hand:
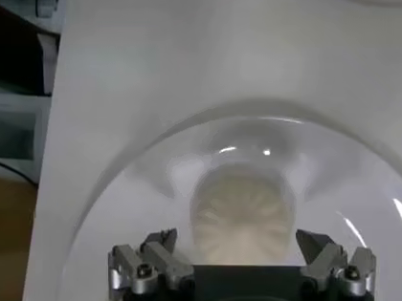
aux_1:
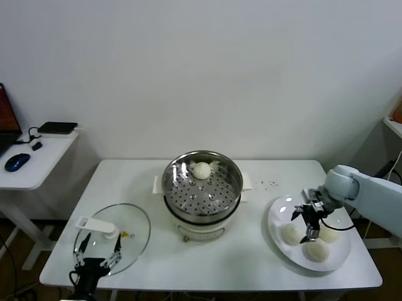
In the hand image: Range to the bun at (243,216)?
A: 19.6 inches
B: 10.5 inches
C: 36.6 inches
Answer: B
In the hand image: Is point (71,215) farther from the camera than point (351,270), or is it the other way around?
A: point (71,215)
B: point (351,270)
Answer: A
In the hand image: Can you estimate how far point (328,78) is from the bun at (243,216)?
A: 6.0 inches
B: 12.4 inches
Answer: A
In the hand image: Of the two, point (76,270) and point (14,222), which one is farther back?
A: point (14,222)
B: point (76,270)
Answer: A
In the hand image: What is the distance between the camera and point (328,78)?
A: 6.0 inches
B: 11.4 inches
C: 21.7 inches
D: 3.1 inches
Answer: B
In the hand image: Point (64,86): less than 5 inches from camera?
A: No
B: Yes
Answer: A
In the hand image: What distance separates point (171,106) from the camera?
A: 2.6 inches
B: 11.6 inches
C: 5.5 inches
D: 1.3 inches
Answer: B
